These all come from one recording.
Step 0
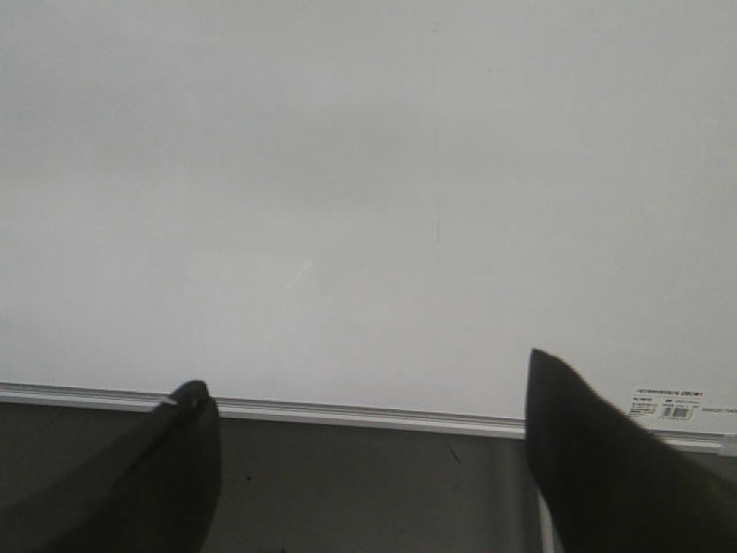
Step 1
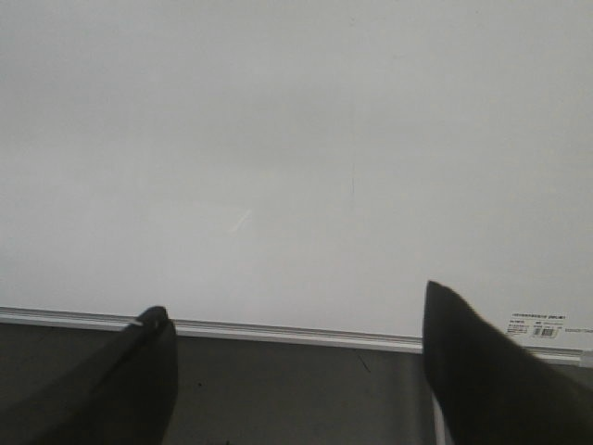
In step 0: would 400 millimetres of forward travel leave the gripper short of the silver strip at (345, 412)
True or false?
False.

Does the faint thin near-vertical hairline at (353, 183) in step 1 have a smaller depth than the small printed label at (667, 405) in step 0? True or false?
True.

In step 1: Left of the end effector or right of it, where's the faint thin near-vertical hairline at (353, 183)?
Right.

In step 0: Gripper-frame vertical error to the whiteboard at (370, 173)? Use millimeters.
Up: 4 millimetres.

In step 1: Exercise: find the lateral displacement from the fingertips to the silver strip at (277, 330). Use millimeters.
Left: 20 millimetres.

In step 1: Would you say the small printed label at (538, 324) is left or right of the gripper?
Right.

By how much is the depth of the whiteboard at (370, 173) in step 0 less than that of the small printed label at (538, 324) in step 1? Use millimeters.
73 millimetres.

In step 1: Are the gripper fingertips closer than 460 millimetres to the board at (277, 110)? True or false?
True.

